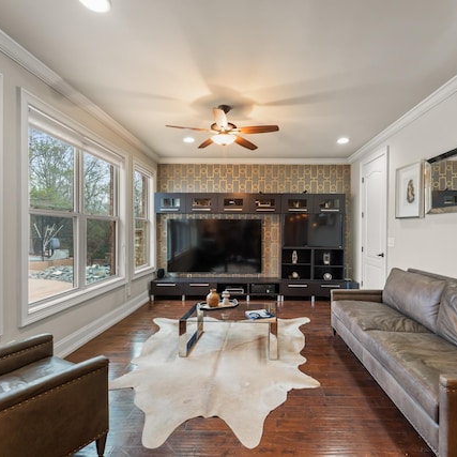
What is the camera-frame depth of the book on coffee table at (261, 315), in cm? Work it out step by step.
Edges: (246, 316), (273, 314)
Physical span across the line of sight ≈ 30.8 cm
Apparent span = √((273 - 246)² + (316 - 314)²) = 27 px
Focal length ≈ 280 px
Distance = focal length · physical span / apparent span = 280 · 30.8 / 27 = 319.4 cm
